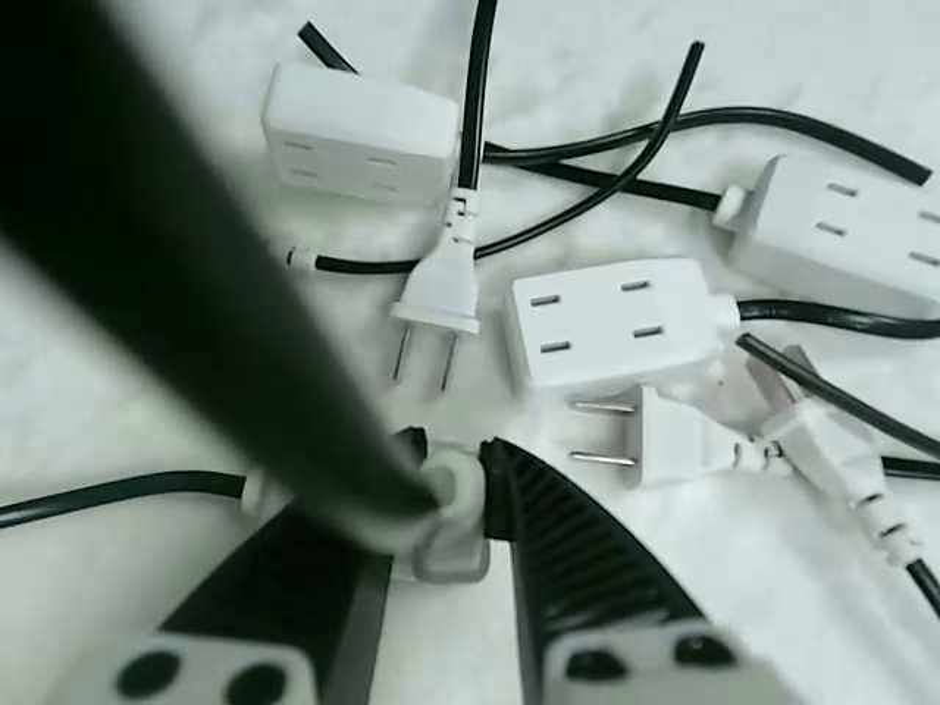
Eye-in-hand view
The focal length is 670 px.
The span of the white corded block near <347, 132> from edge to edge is 3 centimeters.
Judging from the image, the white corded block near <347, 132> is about 5 centimeters long.
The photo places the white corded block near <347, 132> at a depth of 16 centimeters.
